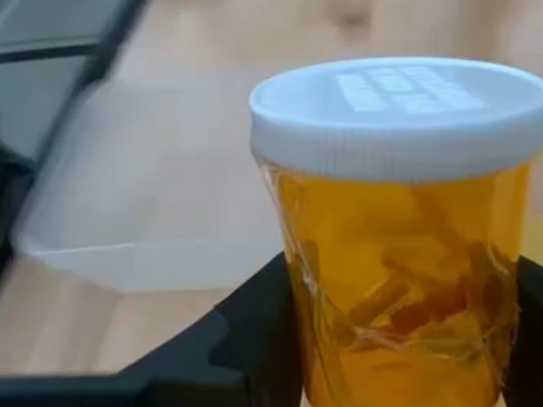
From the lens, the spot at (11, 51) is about 89.2 inches away.
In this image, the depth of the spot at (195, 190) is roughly 14.1 inches.
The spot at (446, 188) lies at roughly 2.4 inches from the camera.
